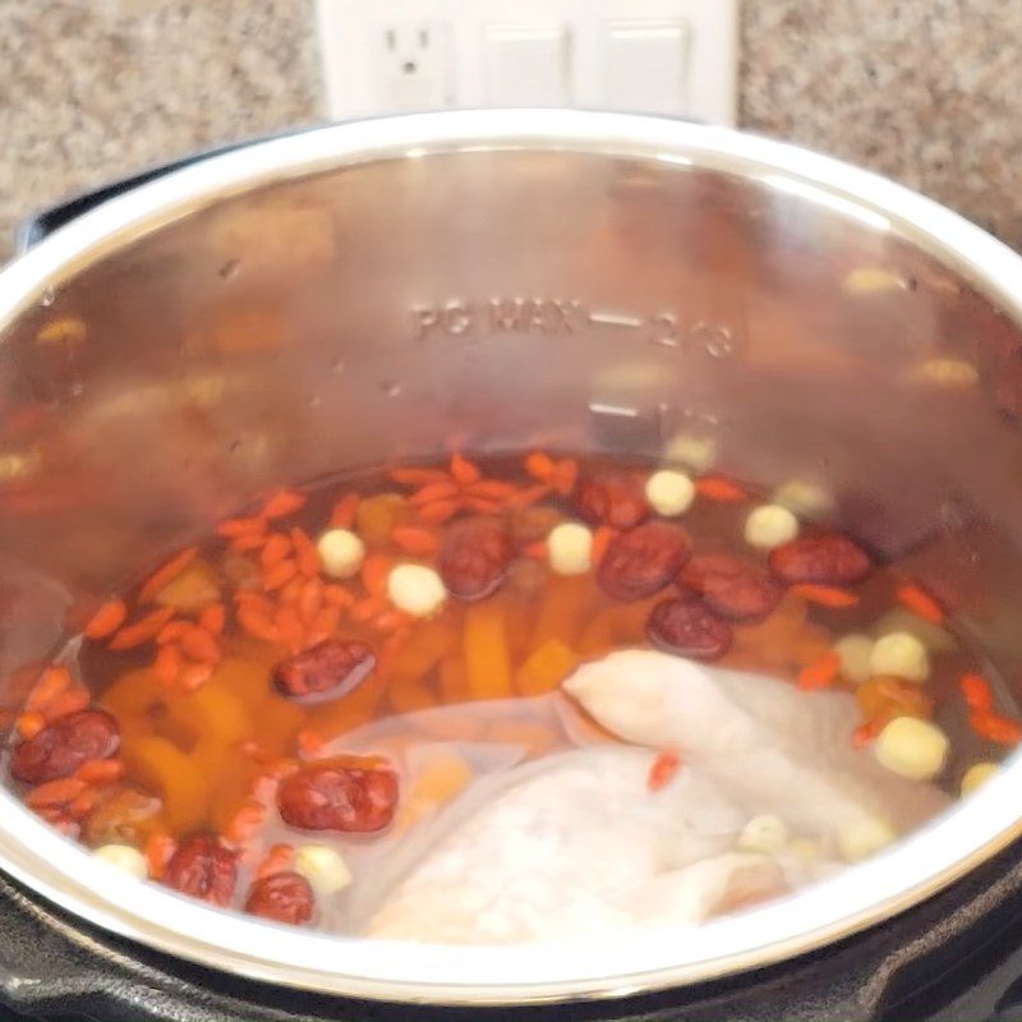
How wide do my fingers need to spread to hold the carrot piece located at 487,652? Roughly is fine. 1 cm
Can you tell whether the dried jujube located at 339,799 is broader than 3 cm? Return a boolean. False
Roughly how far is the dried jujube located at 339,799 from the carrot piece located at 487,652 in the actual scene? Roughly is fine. 6 cm
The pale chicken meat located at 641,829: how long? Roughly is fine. 14 cm
